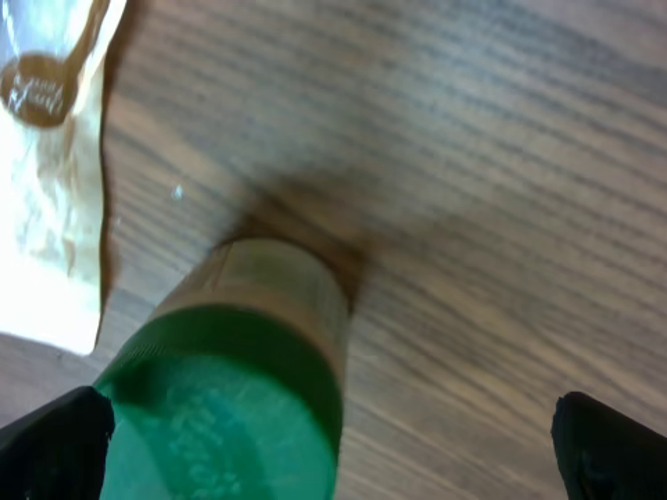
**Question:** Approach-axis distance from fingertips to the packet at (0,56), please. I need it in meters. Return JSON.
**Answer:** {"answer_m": 0.074}

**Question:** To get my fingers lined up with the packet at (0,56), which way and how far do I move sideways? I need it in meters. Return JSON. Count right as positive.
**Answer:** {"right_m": -0.103}

